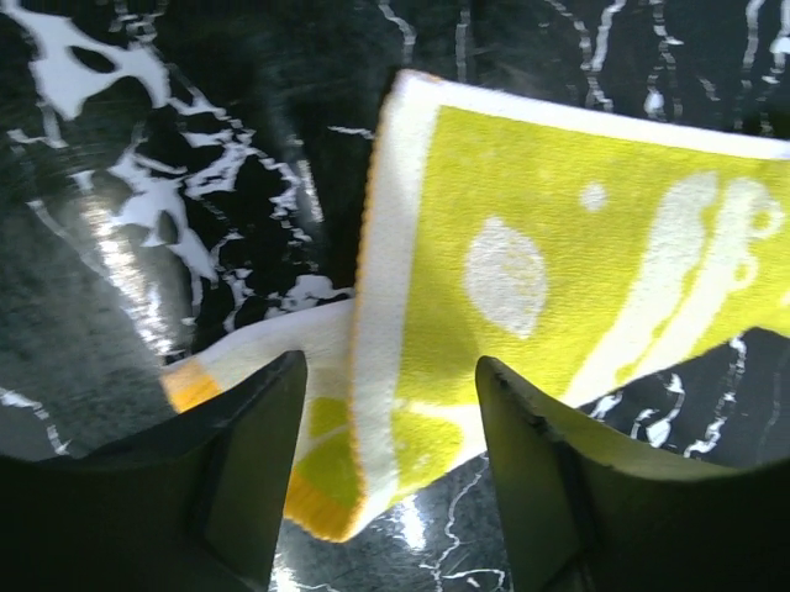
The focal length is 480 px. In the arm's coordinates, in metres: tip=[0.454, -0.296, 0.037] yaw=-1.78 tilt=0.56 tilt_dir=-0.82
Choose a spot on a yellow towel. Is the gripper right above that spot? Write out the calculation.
Yellow towel: at (585, 247)
Spot straight below the gripper: (387, 358)
Gap right in the image ≈ 0.069 m
Gap up in the image ≈ 0.031 m
Image right, in the arm's axes = (cos(yaw), sin(yaw)) = (cos(-1.78), sin(-1.78)) = (-0.208, -0.978)
Image up, in the arm's axes = (-sin(yaw), cos(yaw)) = (0.978, -0.208)
Move = gap right × image right + gap up × image up = 0.069 × (-0.208, -0.978) + 0.031 × (0.978, -0.208) = (0.016, -0.074) m
Goal = tip + move = (0.454, -0.296) + (0.016, -0.074) = (0.470, -0.370) m
Length of the move = √(0.016² + (-0.074)²) = 0.076 m
Lined up (within 0.02 m)? 0.076 ≥ 0.02, so no
